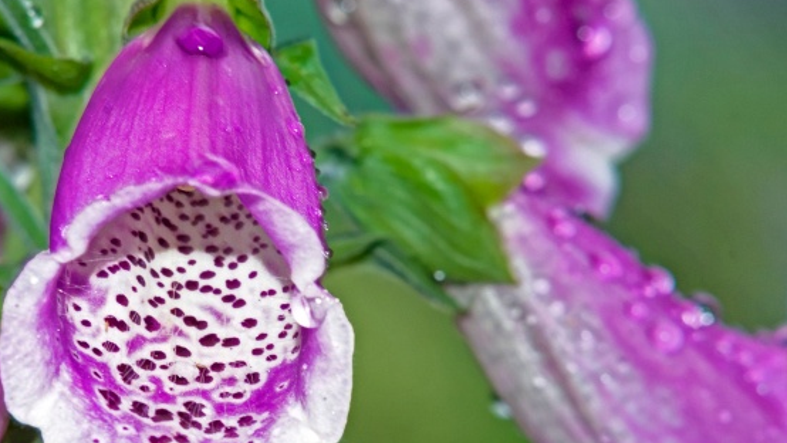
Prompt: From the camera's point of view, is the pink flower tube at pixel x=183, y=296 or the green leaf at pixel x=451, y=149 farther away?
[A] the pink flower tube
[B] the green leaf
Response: [B] the green leaf

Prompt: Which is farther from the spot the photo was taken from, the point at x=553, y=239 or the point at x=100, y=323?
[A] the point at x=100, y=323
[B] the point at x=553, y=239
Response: [B] the point at x=553, y=239

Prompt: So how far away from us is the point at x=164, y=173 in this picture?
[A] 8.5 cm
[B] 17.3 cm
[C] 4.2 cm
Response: [B] 17.3 cm

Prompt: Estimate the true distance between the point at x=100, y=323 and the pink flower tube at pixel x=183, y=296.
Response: 0.7 cm

